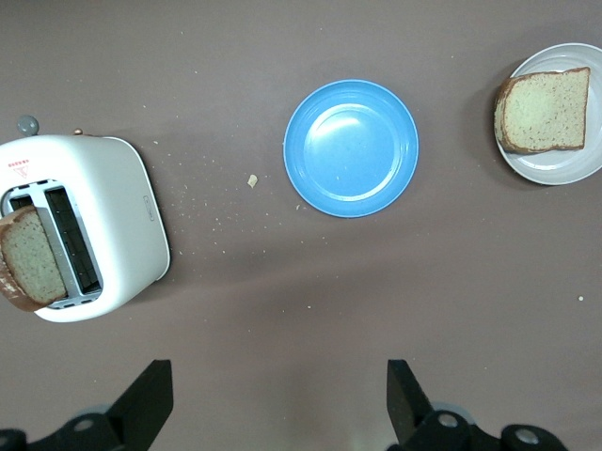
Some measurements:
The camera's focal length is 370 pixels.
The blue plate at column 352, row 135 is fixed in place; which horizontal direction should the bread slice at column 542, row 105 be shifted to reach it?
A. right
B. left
B
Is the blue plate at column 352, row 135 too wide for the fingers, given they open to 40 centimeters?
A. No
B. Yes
A
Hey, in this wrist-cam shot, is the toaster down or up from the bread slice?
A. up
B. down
B
